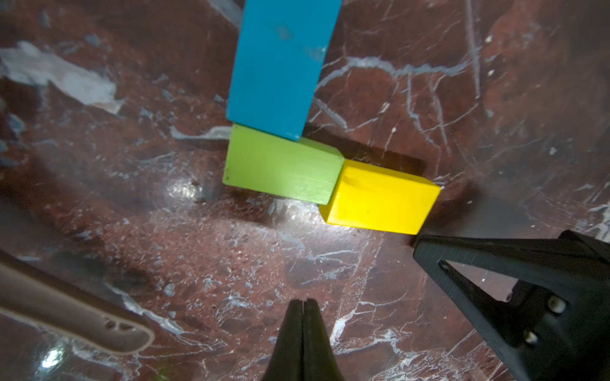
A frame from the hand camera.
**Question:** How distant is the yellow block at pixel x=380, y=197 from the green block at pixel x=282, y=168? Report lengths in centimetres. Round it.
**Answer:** 5

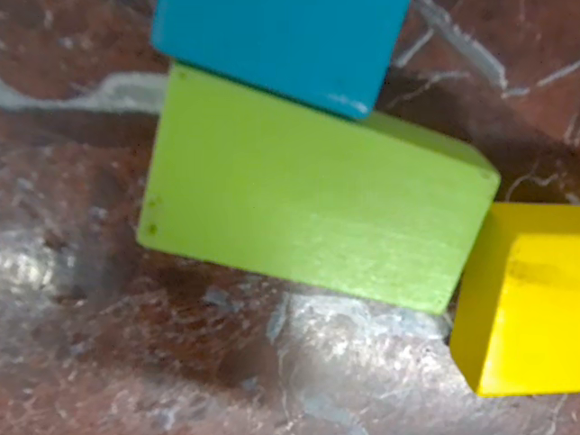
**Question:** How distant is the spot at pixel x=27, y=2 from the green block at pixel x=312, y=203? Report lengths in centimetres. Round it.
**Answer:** 5

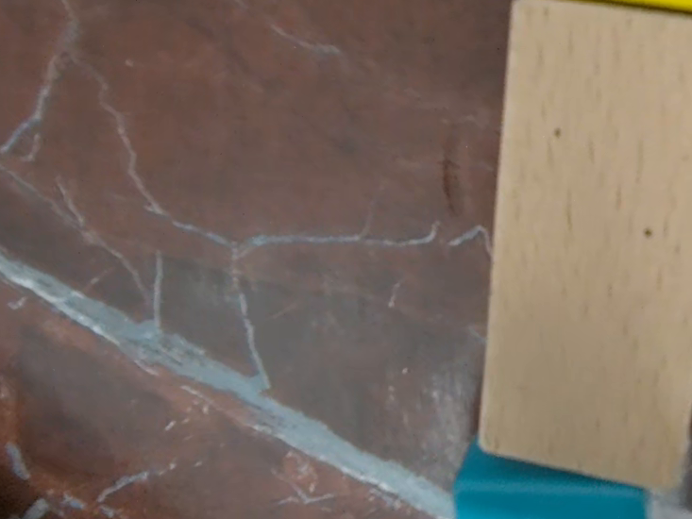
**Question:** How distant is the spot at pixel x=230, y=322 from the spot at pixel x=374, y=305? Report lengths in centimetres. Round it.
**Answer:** 3

